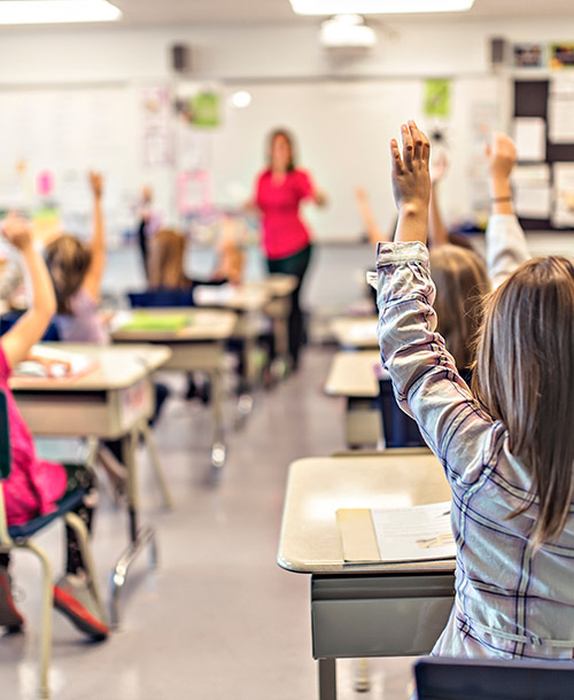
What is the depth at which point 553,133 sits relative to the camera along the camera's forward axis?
670 centimetres

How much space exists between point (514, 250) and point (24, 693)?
1.63 meters

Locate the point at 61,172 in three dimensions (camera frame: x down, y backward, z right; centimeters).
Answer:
(-140, -711, -179)

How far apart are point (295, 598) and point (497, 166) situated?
1.44 m

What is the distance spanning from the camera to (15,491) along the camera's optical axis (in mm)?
2238

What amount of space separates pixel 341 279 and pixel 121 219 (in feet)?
5.93

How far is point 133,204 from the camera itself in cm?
708

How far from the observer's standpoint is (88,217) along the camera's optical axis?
7.15 meters

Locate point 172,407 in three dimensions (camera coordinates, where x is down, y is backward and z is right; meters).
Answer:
(0.34, -5.32, -0.68)

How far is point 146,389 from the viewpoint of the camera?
119 inches

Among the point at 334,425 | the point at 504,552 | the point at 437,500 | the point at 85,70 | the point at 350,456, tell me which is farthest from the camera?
the point at 85,70

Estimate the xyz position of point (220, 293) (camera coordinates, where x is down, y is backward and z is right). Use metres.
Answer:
(-0.31, -4.90, -0.36)

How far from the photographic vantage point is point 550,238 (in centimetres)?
684

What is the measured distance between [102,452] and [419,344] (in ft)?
8.35

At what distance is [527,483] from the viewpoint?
1.06 m

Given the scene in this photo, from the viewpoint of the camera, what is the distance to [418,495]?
167 centimetres

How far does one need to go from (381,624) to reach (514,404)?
55 centimetres

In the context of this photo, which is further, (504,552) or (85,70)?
(85,70)

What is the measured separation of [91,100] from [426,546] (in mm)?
6220

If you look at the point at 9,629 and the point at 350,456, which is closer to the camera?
the point at 350,456

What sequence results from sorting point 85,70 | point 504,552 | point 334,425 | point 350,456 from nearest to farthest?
1. point 504,552
2. point 350,456
3. point 334,425
4. point 85,70

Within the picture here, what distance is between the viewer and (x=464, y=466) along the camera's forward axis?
3.66 ft

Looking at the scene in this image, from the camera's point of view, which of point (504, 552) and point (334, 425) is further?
point (334, 425)
